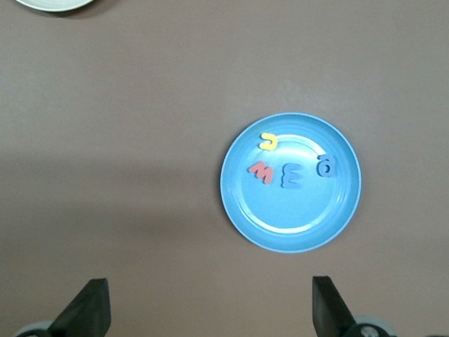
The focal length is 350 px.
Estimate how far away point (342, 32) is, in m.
0.497
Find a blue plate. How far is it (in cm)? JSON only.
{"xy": [290, 173], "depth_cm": 49.6}
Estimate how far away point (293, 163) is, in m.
0.498
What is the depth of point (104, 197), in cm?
50.3
